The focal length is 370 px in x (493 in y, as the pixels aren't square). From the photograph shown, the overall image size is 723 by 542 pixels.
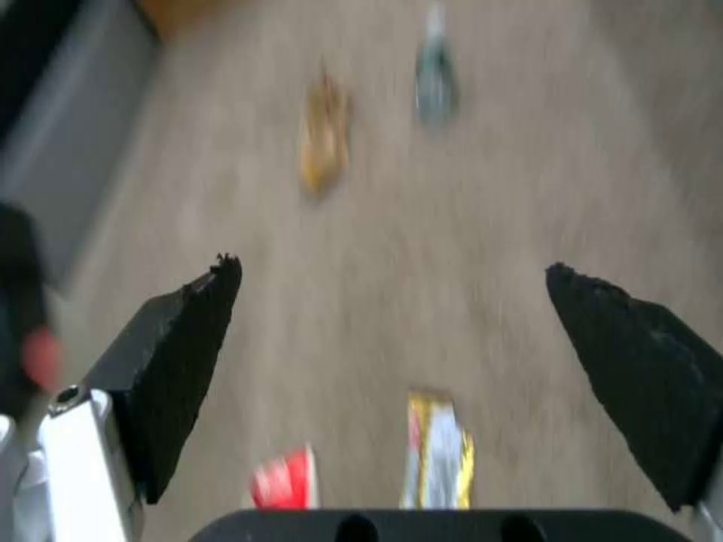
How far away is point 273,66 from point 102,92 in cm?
50.5

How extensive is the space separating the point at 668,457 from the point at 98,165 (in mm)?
1119

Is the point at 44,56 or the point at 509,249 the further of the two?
the point at 44,56

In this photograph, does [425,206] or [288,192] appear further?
[288,192]

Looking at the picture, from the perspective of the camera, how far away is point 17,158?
2.495ft

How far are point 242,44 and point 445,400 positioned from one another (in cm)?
78.5

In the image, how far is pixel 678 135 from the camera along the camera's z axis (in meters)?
0.404

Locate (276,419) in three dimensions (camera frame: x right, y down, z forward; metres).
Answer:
(-0.108, 0.138, 0.460)

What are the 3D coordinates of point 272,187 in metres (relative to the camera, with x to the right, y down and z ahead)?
(-0.154, -0.110, 0.626)

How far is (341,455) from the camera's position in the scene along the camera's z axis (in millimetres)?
412

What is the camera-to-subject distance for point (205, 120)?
795 millimetres

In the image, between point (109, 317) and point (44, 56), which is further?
point (44, 56)

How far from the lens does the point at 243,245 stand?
1.970ft

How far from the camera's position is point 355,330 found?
1.524 feet

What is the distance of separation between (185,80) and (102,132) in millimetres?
238

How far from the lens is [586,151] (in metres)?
0.439

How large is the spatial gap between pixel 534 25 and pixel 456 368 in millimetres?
412

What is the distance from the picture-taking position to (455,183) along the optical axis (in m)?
0.492

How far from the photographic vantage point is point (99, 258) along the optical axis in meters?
0.750

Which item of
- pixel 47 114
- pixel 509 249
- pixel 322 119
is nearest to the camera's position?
pixel 509 249

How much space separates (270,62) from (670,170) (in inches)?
27.62

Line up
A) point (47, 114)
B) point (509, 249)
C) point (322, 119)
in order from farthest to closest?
point (47, 114)
point (322, 119)
point (509, 249)

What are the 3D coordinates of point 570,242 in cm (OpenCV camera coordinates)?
(23.2, -2.6, 40.7)
